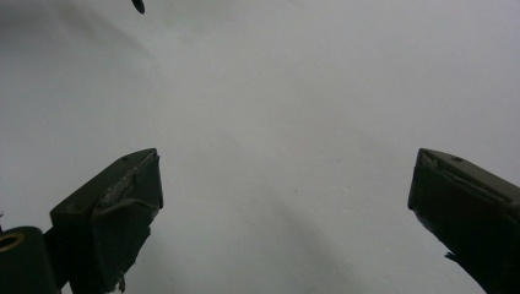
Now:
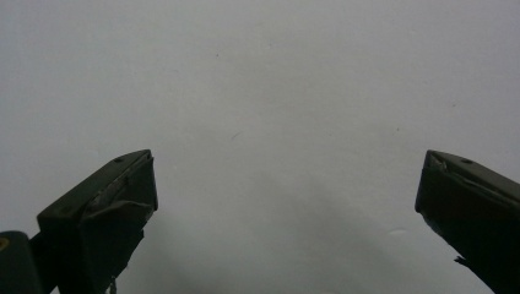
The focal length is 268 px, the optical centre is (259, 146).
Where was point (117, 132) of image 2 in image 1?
[189, 260]
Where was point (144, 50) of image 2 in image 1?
[223, 171]
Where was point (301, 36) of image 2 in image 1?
[377, 181]
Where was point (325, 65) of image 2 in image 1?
[401, 220]
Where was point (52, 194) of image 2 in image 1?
out of view
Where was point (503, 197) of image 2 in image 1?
on the gripper
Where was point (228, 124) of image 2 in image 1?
[300, 272]
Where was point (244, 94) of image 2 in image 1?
[318, 240]
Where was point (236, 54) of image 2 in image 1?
[312, 191]
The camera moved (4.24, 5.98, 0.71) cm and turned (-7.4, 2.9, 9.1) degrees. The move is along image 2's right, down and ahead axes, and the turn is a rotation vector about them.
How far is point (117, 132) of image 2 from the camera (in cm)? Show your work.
Same point in image 1: (189, 260)
Lens distortion: small
With the camera's turn undone = (189, 260) rotated by (7.4, -2.9, -9.1) degrees = (194, 232)
Disparity in y = 232 - 132 = 100 px
Pixels from centre = 232 - 146 = 86 px
Depth = (focal length * move down - pixels from centre * move ahead) / disparity = (268 * 5.98 - 86 * 0.71) / 100 = (1602.64 - 61.06) / 100 = 1541.58 / 100 = 15.4 cm
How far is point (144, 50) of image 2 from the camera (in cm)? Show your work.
Same point in image 1: (223, 171)
Lens distortion: small
With the camera's turn undone = (223, 171) rotated by (7.4, -2.9, -9.1) degrees = (211, 143)
Disparity in y = 143 - 50 = 93 px
Pixels from centre = 143 - 146 = -3 px
Depth = (focal length * move down - pixels from centre * move ahead) / disparity = (268 * 5.98 - (-3) * 0.71) / 93 = (1602.64 - (-2.13)) / 93 = 1604.77 / 93 = 17.3 cm
